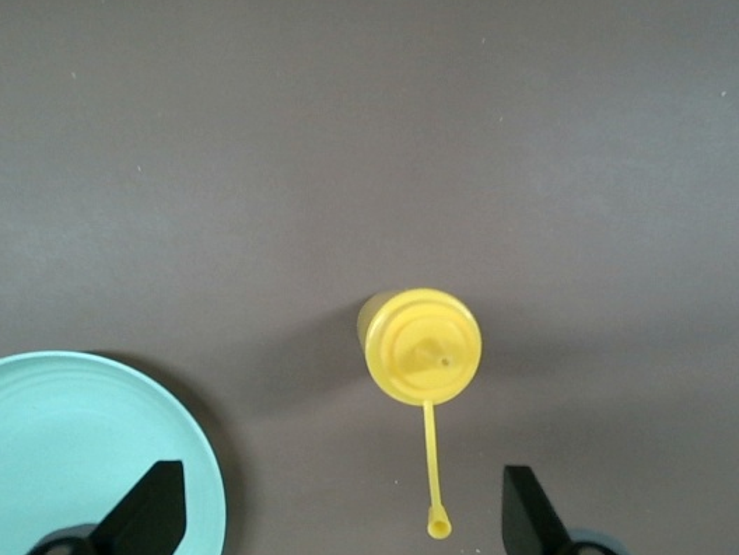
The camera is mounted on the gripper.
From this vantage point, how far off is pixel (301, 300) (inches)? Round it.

approx. 14 in

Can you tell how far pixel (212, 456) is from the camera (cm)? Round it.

approx. 32 cm

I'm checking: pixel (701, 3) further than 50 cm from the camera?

no

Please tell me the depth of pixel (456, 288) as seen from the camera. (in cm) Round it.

approx. 36 cm

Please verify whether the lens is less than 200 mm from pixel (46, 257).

no

